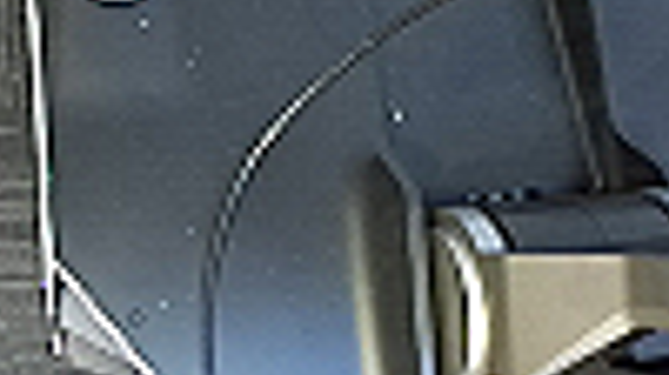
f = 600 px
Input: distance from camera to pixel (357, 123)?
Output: 43.5 centimetres
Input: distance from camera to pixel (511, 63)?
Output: 51.6 centimetres
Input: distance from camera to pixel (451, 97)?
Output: 49.2 centimetres
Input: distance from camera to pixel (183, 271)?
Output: 38.4 centimetres
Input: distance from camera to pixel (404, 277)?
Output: 38.8 centimetres
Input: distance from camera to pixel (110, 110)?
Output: 39.5 centimetres
